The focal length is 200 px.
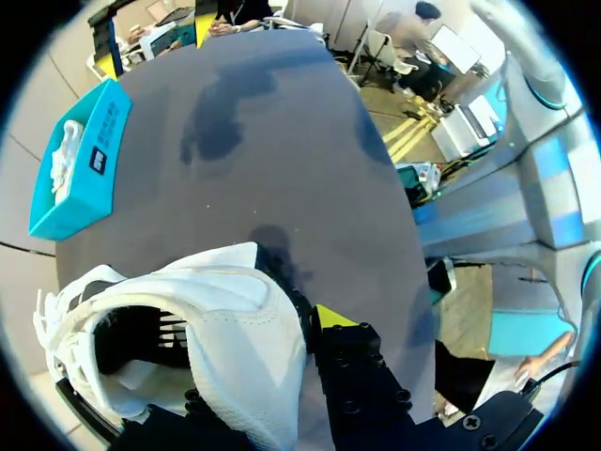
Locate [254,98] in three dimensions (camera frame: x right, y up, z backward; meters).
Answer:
(-0.105, 0.309, -0.384)

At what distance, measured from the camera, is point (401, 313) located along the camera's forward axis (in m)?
0.342

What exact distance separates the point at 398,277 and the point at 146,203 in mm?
527

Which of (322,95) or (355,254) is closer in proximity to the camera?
(355,254)

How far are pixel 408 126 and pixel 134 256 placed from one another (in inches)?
80.74

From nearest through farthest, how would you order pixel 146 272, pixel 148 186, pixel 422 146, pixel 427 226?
pixel 146 272
pixel 148 186
pixel 427 226
pixel 422 146

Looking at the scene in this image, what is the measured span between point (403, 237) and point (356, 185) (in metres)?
0.145

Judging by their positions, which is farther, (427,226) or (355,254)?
(427,226)

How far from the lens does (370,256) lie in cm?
35.3

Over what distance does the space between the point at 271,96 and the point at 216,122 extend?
0.478ft

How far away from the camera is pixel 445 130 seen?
1.298 meters

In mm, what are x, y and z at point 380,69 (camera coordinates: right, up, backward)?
(903, 1776, -1514)

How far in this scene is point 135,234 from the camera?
295 millimetres

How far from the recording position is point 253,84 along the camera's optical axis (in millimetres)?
393

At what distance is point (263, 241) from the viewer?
331mm

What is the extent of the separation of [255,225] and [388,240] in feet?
0.829

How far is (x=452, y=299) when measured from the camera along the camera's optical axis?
47.59 inches

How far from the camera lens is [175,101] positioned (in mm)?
358

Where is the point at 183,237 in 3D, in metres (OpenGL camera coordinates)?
(-0.205, -0.013, -0.311)

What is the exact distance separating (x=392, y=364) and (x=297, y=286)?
10.93 inches

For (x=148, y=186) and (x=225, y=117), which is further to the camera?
(x=225, y=117)

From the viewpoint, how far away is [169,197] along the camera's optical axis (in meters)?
0.318

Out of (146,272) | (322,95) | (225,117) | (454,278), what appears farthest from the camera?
(454,278)
